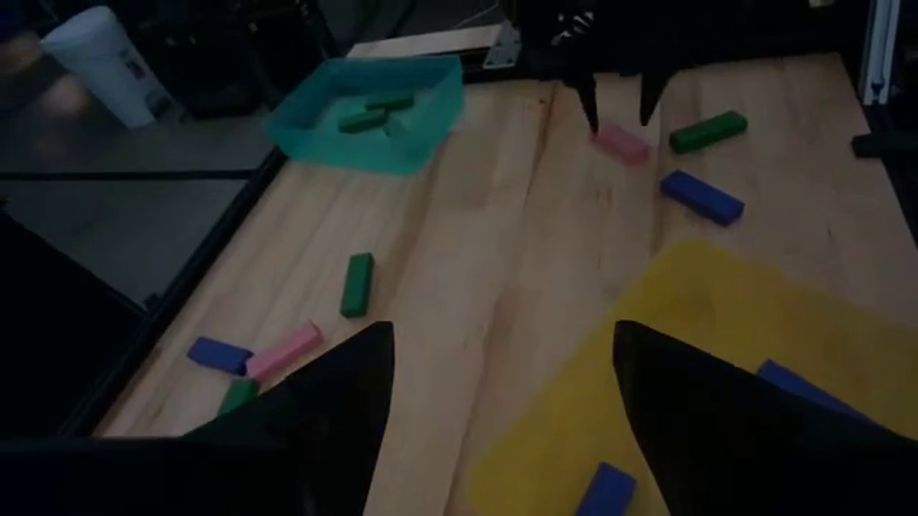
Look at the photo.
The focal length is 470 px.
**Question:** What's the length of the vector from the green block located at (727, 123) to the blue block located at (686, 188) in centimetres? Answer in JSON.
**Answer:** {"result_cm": 11.6}

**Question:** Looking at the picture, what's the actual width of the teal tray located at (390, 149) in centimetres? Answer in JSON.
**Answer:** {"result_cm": 27.7}

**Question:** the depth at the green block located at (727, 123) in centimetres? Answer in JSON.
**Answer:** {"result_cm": 51.3}

